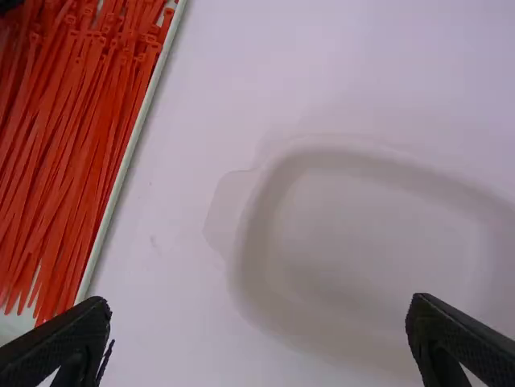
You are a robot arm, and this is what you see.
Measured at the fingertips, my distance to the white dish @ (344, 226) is 16.2cm.
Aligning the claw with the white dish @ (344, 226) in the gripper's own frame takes 6.4cm to the right and 5.3cm down.
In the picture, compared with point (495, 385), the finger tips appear higher.
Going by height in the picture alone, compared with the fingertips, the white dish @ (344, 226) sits higher.
